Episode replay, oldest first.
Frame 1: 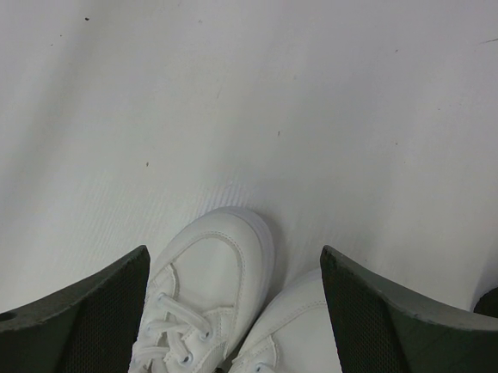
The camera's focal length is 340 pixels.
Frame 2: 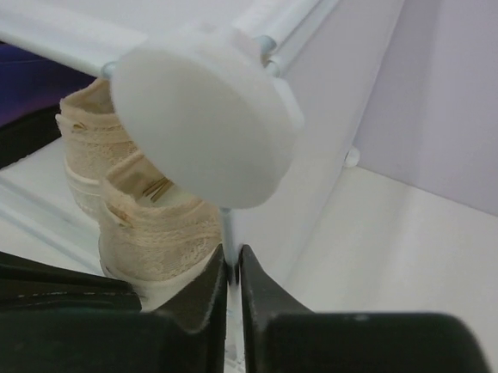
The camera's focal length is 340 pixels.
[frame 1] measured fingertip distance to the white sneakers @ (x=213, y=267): 3 inches
